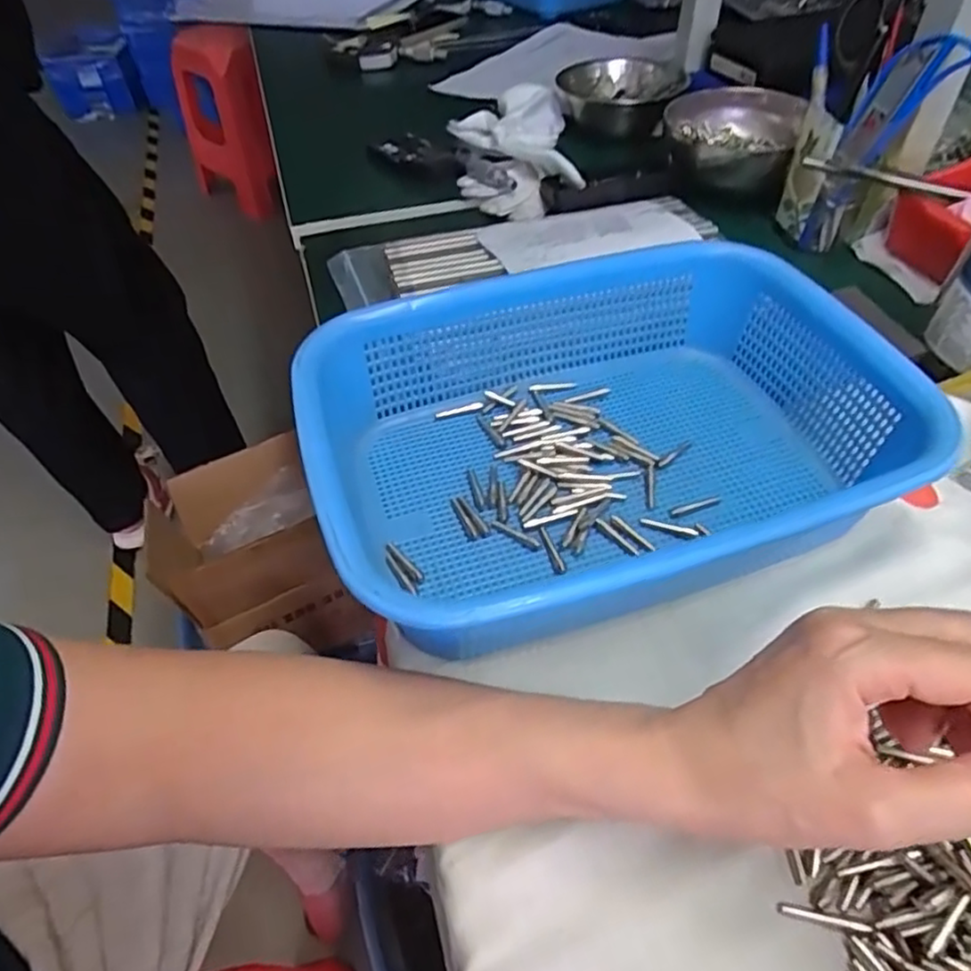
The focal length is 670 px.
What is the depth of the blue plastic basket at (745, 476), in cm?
34.9
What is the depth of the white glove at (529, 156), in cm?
63.6
